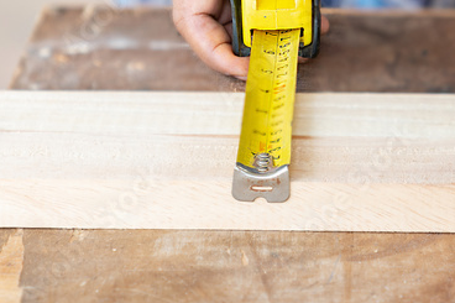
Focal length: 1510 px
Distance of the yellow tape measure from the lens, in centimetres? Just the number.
66.4
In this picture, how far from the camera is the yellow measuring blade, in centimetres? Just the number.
63.4
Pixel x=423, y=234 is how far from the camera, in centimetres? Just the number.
59.5
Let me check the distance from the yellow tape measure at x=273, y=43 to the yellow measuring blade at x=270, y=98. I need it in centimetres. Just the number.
3.7
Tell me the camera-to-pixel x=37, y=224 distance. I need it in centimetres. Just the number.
59.4
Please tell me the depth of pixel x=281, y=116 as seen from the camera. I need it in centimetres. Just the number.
62.6
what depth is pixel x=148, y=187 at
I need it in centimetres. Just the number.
59.3
